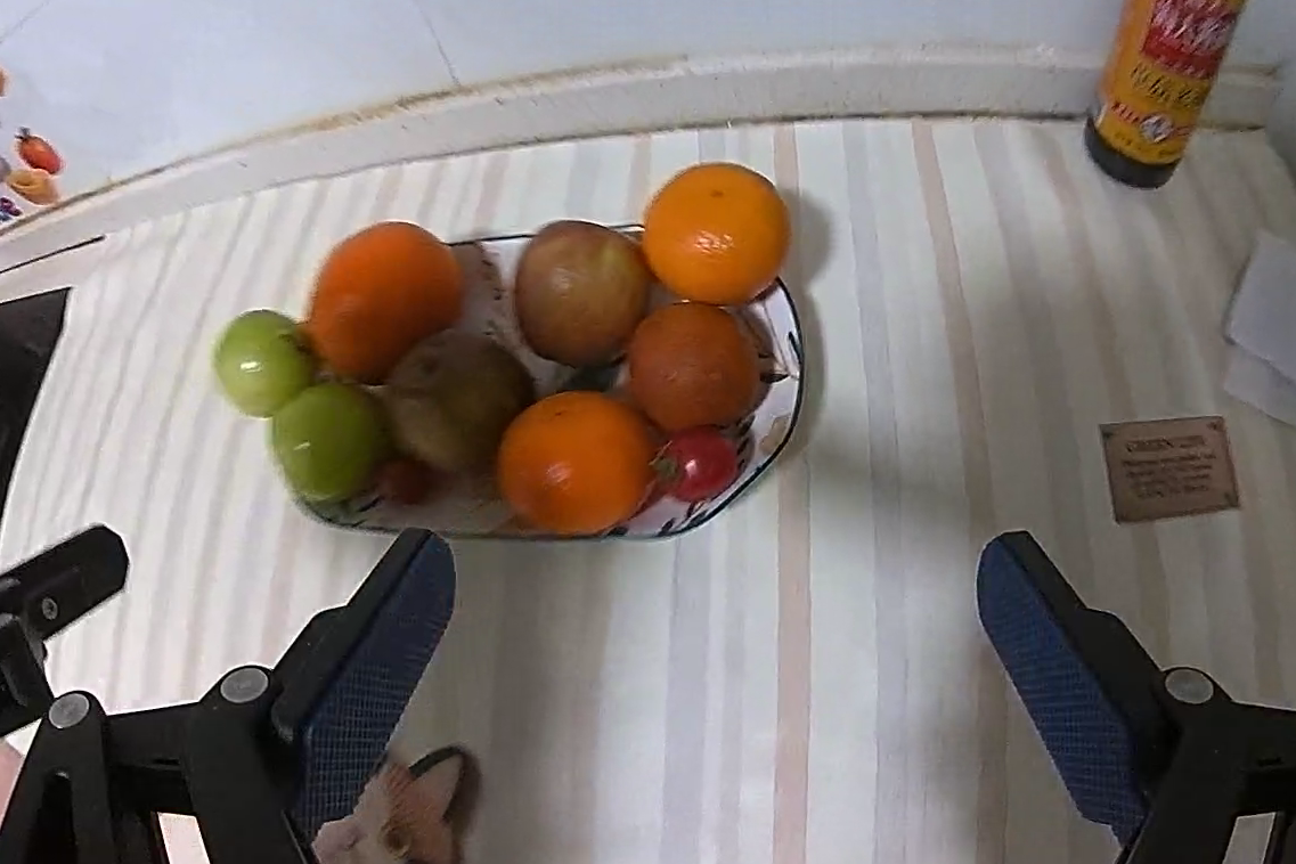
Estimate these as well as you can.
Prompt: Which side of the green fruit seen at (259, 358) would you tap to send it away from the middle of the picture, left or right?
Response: Right.

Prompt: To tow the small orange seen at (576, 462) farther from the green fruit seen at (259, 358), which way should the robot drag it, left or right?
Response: Right.

